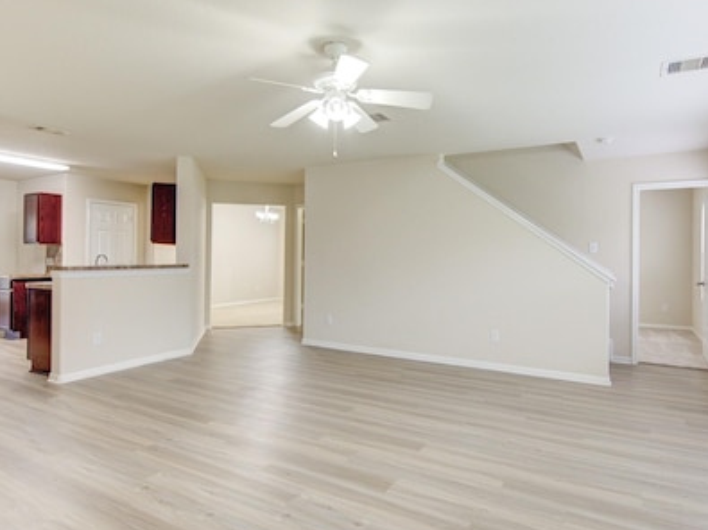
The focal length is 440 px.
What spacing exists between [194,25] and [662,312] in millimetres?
8341

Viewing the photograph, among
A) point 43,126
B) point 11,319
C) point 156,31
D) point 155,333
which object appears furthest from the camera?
point 11,319

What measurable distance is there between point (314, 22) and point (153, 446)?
270 centimetres

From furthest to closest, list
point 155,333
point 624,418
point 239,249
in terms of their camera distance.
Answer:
point 239,249 > point 155,333 > point 624,418

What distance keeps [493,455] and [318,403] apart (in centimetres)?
153

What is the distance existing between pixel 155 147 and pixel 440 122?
322cm

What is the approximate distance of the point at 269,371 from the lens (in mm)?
4803

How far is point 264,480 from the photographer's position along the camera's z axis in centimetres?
249

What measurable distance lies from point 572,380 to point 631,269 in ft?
5.41

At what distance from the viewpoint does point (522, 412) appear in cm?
353

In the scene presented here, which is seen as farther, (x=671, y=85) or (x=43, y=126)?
(x=43, y=126)

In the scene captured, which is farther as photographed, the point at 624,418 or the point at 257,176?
the point at 257,176

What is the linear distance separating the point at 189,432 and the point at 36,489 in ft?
2.94

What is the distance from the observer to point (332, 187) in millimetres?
5936

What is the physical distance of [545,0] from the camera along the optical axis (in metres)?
1.93

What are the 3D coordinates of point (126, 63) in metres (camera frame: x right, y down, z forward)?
(-1.39, -1.24, 2.74)

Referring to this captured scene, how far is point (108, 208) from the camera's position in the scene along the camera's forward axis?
25.3ft

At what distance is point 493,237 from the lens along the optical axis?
4.89 meters

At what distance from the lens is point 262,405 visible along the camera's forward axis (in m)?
3.72

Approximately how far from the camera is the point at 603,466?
8.54ft

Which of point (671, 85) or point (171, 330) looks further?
point (171, 330)

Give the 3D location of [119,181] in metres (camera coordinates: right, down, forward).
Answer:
(-4.07, -1.47, 7.88)

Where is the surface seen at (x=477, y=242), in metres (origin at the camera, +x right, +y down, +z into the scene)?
(1.41, -0.26, 4.97)
